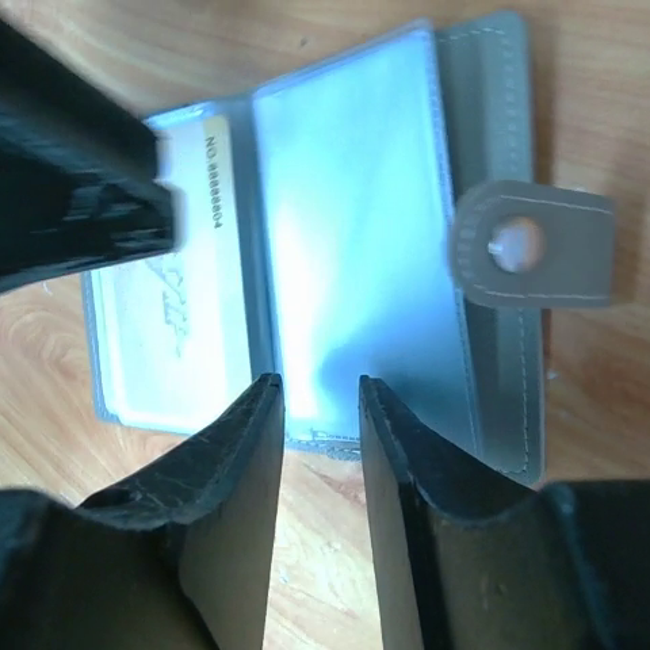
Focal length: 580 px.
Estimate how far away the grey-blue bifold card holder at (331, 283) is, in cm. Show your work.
Physical size ≈ 10.5 cm
Edges: (323, 451), (381, 37)
Size in pixels = √((381 − 323)² + (451 − 37)²) = 418 px
Distance from the camera = focal length × physical size / size in pixels = 580 × 10.5 / 418 = 14.6 cm
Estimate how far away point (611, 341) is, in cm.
12.4
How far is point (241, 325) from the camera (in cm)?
16.1
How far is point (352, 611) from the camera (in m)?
0.169
